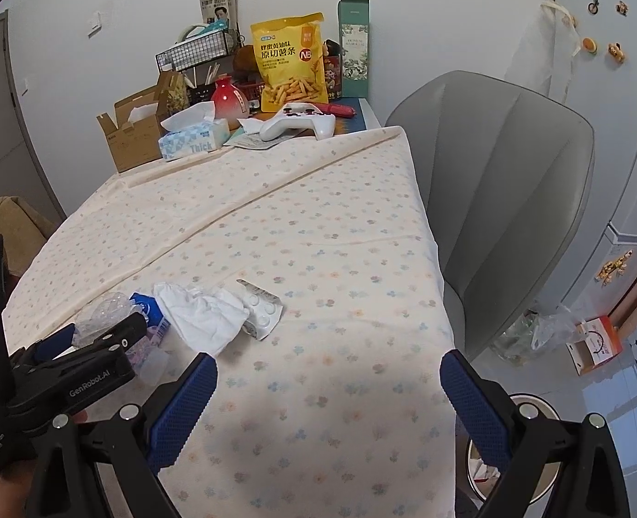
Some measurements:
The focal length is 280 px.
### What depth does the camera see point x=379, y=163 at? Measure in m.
0.428 m

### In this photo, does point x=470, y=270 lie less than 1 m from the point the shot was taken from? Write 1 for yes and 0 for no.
1

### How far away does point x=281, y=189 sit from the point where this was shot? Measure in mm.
387 mm

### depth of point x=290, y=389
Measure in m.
0.187 m

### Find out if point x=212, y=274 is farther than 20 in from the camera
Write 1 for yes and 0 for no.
0

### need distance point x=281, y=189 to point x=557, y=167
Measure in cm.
43.3 cm

